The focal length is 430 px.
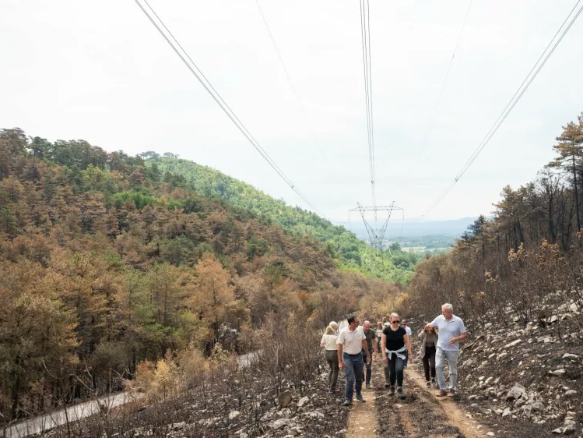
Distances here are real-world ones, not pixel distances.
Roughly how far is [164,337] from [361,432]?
47.9 m

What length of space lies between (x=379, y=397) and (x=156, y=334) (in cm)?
4454

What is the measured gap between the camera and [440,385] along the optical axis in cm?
990

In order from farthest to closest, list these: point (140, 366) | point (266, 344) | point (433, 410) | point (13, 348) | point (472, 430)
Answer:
point (140, 366) → point (13, 348) → point (266, 344) → point (433, 410) → point (472, 430)

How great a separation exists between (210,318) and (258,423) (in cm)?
5291

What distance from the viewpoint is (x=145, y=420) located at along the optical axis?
1493cm

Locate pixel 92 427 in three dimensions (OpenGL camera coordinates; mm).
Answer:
(-4285, -4510, -9713)

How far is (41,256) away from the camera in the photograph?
70.7m

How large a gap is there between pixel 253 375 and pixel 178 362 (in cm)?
3014

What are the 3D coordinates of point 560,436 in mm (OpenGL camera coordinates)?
(4231, -3418, -6508)

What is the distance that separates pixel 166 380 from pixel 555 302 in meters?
29.0

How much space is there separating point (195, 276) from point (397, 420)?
7381 cm

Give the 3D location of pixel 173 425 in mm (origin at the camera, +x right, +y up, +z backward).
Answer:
(-3658, -6453, -13809)

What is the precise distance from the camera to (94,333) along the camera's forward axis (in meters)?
50.5

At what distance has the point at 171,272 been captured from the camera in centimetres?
5779

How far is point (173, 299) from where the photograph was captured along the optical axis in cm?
5629

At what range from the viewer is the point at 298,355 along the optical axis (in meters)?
16.2

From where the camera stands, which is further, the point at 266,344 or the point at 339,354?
the point at 266,344

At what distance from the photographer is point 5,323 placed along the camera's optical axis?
3838 cm

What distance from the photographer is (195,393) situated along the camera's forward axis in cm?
2423

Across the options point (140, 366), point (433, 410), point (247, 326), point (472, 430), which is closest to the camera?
point (472, 430)

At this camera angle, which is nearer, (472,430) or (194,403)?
(472,430)

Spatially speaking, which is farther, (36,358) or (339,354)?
(36,358)
